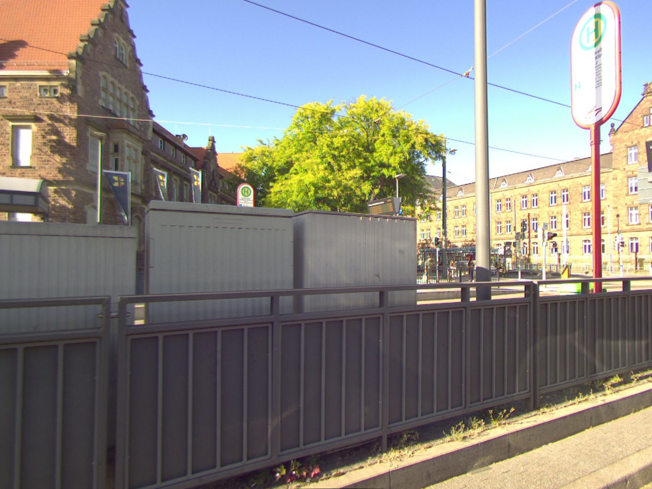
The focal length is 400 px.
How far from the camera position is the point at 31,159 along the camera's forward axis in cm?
2585

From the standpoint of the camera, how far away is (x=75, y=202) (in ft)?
84.7

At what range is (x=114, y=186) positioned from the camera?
923 inches

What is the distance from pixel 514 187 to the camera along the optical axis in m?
67.6

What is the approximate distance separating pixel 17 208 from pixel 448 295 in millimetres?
13712

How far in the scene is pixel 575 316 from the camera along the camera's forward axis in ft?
11.2

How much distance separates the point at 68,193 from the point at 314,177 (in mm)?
15257

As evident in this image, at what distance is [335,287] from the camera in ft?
7.81

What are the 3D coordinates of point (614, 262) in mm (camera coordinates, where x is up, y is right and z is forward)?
(-2295, 38802, 52327)

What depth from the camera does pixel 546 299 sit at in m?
3.12

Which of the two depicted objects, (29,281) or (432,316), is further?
(432,316)

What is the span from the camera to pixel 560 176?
60276mm

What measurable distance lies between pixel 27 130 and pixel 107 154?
457 cm

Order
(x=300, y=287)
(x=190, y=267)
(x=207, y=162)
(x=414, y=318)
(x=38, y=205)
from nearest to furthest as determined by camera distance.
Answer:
(x=190, y=267) → (x=300, y=287) → (x=414, y=318) → (x=38, y=205) → (x=207, y=162)

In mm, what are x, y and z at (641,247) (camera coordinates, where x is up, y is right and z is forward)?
(-377, 40322, 49581)

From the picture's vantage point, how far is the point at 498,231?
230 ft

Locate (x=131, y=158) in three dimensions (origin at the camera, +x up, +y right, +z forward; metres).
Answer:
(6.15, -14.52, 30.63)

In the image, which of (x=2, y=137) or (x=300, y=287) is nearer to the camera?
(x=300, y=287)

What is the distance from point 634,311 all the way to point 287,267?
363 cm

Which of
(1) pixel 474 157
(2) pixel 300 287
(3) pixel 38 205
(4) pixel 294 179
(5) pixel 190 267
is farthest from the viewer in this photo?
(4) pixel 294 179

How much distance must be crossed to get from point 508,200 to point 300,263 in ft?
242

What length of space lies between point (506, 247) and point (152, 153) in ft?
152

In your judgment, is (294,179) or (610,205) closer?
(294,179)
